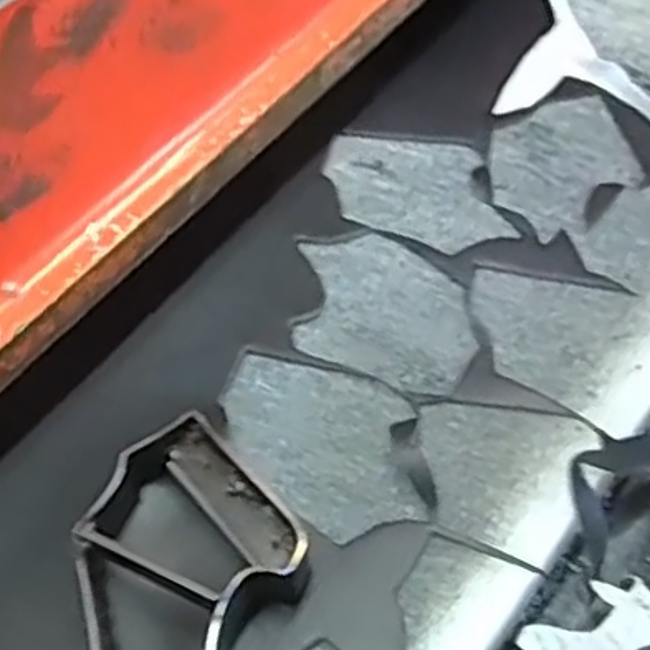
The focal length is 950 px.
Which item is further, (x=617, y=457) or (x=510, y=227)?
(x=510, y=227)

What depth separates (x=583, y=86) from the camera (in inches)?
28.04

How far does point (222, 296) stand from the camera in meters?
0.599

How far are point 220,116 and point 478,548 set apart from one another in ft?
0.997

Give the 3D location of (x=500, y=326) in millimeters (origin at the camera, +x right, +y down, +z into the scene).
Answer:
(103, 2, 567)

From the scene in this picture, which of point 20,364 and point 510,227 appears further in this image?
point 510,227

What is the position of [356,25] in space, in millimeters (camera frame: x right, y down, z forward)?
(21, -189, 657)

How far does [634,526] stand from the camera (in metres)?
0.500

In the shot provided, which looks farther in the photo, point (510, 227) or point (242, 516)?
point (510, 227)

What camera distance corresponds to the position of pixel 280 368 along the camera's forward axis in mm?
552

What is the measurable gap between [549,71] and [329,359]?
0.312m

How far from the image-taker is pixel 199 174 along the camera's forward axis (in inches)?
22.21

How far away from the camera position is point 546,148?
0.671 meters

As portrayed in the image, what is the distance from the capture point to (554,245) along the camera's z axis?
1.999 ft

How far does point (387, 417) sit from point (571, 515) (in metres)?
0.113

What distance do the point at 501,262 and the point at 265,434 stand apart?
19.1 cm

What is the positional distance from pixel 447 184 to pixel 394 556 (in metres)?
0.284

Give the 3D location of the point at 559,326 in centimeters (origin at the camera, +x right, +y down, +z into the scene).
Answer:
(13.8, 0.2, 56.3)

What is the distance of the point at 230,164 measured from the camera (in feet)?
1.917

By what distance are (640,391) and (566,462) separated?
0.069 metres

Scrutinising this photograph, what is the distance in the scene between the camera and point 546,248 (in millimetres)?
607
